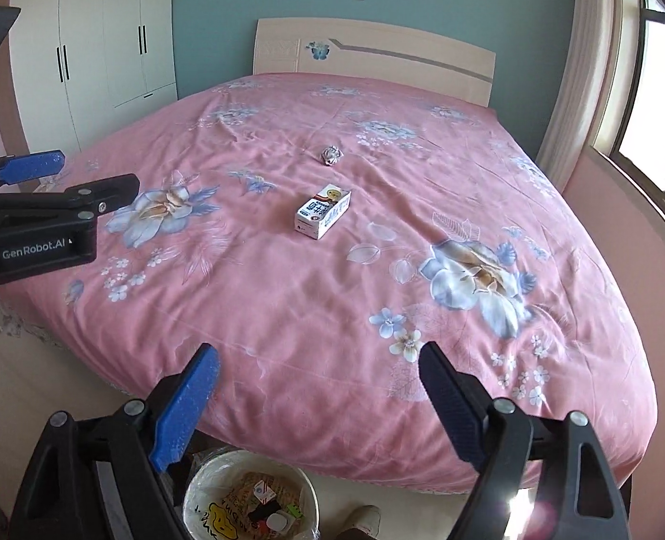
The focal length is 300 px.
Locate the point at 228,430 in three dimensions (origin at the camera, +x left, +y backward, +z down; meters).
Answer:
(0.132, -0.322, 0.209)

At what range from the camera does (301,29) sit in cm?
158.2

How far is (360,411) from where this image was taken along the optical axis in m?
0.29

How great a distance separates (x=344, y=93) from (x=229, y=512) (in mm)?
1785

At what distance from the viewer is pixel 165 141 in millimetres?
774

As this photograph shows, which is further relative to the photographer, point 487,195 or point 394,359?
point 487,195

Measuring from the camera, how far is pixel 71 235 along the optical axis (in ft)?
0.25

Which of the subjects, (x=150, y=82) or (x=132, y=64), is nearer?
(x=132, y=64)

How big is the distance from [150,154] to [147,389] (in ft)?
2.28

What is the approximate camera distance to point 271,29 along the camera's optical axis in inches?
63.21

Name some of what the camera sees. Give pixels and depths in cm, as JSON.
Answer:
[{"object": "bin", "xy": [252, 507], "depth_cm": 51.8}, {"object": "bed", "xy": [321, 269], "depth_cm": 42.1}, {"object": "milk carton", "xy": [323, 211], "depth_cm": 48.2}, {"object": "crumpled paper ball", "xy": [331, 154], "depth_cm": 66.8}]

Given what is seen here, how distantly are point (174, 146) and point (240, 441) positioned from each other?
0.81m

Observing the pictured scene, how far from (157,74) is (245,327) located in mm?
2662

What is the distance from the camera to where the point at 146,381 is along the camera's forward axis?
313 millimetres

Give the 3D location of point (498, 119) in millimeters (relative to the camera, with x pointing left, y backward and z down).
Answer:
(-1251, -1716, -1110)

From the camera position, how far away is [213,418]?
0.31 meters

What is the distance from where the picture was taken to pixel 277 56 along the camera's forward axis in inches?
68.69

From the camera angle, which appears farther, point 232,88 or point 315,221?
point 232,88
